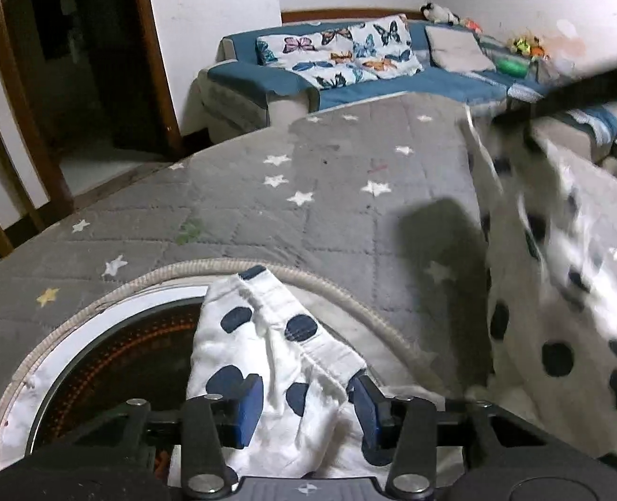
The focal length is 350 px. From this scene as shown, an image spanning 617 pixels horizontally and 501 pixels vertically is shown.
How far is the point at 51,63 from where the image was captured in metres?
2.443

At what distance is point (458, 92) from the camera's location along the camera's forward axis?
1824 mm

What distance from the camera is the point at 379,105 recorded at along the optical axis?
0.555 metres

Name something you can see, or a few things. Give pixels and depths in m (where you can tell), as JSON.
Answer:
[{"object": "blue sofa", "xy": [381, 90]}, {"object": "grey star-patterned cover", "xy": [259, 211], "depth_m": 0.329}]

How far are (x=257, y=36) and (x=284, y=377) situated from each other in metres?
2.075

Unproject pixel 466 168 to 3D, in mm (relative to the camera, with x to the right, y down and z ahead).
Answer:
(184, -101, 379)

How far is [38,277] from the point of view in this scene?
11.41 inches

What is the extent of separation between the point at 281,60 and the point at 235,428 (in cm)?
202.7

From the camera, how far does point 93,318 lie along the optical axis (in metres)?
0.238

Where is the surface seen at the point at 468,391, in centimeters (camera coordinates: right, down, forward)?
(9.3, 7.9, 17.7)

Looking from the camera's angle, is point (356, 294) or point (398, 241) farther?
point (398, 241)

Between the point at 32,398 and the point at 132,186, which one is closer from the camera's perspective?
the point at 32,398

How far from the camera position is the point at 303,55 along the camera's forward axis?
5.953ft

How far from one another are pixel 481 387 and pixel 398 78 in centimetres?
221.2

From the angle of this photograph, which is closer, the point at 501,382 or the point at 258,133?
the point at 501,382

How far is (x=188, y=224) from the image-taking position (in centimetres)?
32.3

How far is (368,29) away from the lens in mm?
1963

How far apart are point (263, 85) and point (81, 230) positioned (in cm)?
112.1
